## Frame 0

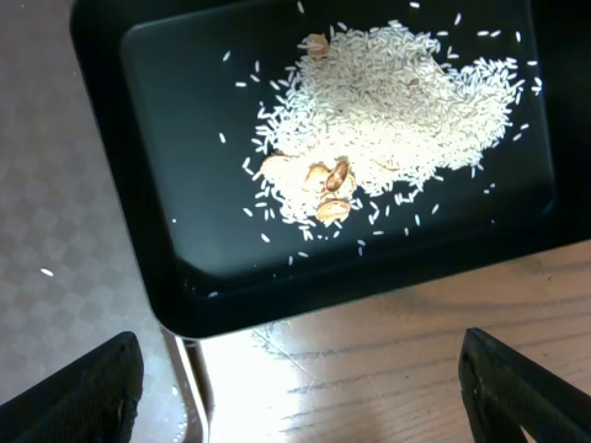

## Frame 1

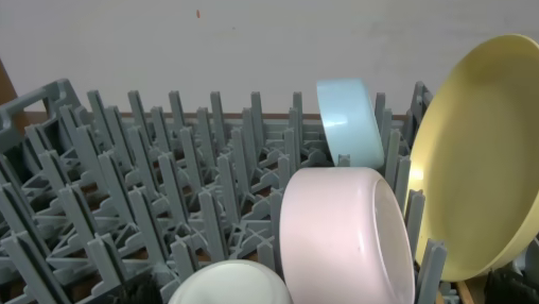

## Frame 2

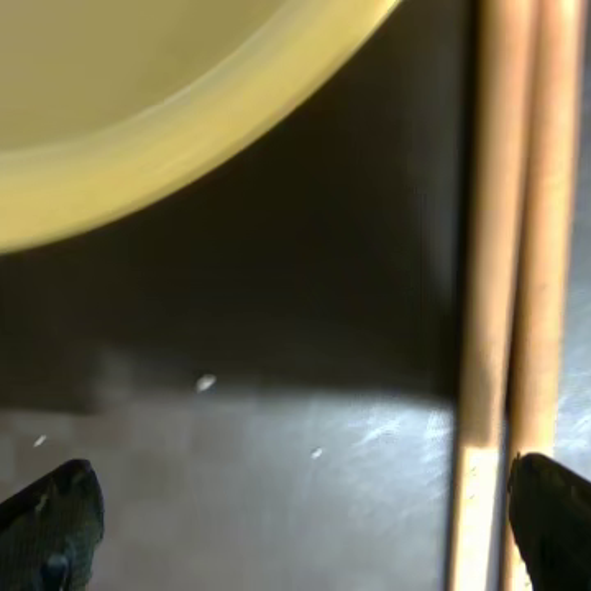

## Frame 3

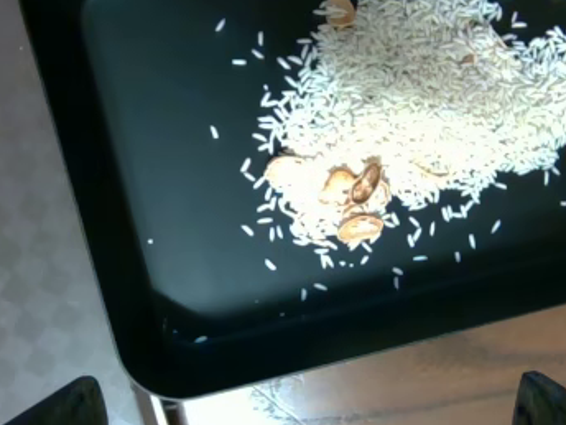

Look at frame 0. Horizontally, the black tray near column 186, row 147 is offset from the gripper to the left.
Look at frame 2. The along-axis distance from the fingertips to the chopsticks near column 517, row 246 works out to 22 millimeters.
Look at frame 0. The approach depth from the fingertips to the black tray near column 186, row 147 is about 162 millimeters.
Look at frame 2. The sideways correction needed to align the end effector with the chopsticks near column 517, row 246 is 41 millimeters right.
